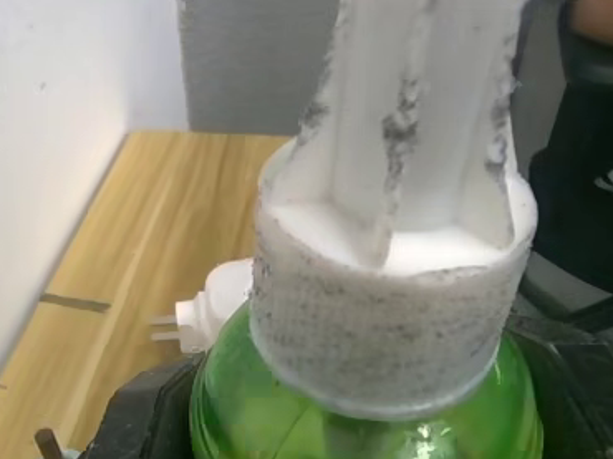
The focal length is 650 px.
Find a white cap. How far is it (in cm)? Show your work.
Position in the image: (395, 219)
Edge pixels: (270, 161), (516, 173)
Size in the image = √((516 − 270)² + (173 − 161)²) = 246 px
Actual size ≈ 2.4 cm
Distance from the camera = focal length × actual size ÷ size in the image = 650 × 2.4 ÷ 246 = 6.3 cm
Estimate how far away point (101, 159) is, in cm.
52.7
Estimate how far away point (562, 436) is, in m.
0.071
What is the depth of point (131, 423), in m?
0.073
